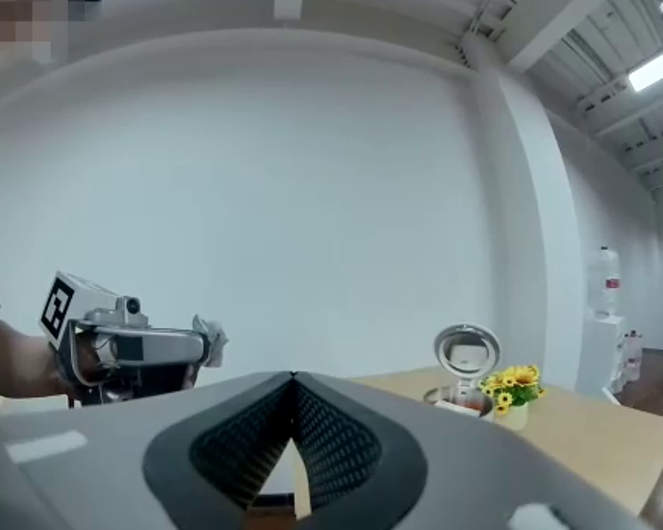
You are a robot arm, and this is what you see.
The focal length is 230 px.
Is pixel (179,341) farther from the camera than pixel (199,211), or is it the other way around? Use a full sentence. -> Out of pixel (179,341) and pixel (199,211), the one further from the camera is pixel (199,211).
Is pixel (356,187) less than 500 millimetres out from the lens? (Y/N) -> N.
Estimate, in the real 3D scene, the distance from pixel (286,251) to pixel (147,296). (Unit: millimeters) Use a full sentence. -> In the real scene, pixel (286,251) and pixel (147,296) are separated by 664 millimetres, point to point.
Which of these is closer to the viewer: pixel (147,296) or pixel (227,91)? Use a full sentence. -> In this photo, of pixel (147,296) and pixel (227,91), the one closer to the camera is pixel (147,296).
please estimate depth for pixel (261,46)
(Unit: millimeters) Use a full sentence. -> From where the picture was taken, pixel (261,46) is about 1066 millimetres away.
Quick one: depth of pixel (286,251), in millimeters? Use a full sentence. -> From where the picture was taken, pixel (286,251) is about 991 millimetres away.
